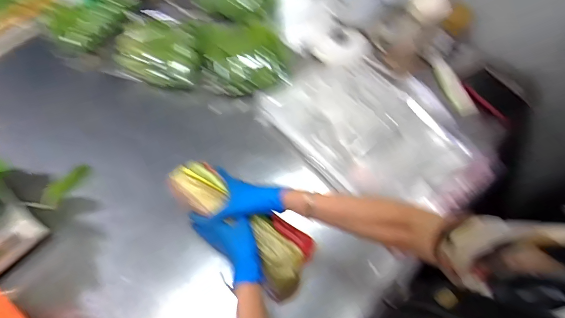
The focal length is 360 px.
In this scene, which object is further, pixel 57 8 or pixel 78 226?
pixel 57 8

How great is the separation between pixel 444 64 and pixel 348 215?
1.931ft

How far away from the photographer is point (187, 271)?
26.91 inches

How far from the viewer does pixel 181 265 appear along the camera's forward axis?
68.8cm

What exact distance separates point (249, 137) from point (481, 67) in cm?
61.9

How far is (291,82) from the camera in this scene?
0.86m

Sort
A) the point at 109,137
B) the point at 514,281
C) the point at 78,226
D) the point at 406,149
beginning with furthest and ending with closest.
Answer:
the point at 109,137 → the point at 406,149 → the point at 78,226 → the point at 514,281

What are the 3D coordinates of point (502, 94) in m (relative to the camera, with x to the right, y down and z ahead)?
(0.564, -0.166, 0.928)

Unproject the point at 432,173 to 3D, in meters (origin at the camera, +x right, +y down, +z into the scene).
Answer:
(0.312, 0.029, 0.754)

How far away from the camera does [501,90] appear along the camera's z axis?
922 millimetres

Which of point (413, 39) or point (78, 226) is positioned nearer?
point (78, 226)

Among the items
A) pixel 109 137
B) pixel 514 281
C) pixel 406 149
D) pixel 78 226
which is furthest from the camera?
pixel 109 137

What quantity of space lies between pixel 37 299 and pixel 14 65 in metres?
0.58

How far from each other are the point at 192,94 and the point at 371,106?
1.376 feet

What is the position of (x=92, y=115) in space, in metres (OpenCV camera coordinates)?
(-0.484, -0.112, 0.914)

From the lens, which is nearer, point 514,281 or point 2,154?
point 514,281

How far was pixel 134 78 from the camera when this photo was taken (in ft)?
2.78

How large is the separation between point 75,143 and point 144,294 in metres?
0.45

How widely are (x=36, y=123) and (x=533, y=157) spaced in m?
1.19

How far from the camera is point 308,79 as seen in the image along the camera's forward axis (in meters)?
0.87

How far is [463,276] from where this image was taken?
349mm

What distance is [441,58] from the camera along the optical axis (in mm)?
902

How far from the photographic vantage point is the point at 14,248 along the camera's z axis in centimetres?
63.1
